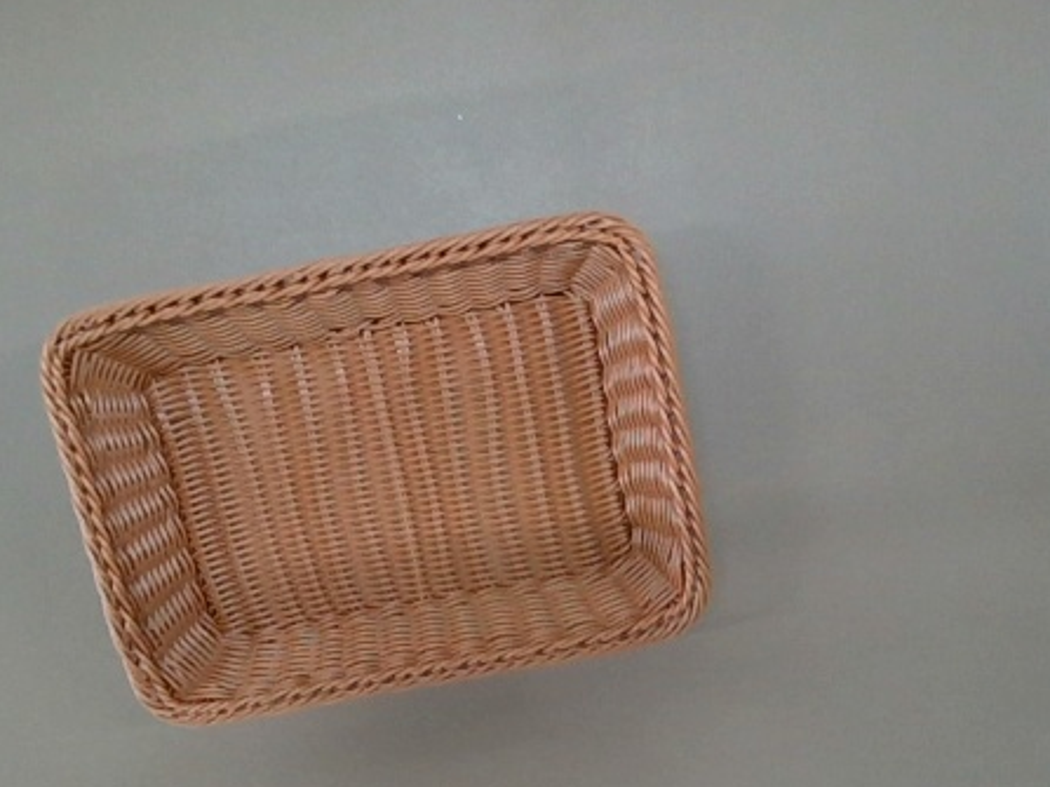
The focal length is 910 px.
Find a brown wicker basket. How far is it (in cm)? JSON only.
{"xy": [395, 466], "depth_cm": 56.0}
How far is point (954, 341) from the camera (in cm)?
55.5
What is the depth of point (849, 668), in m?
0.59
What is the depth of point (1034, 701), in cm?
59.7
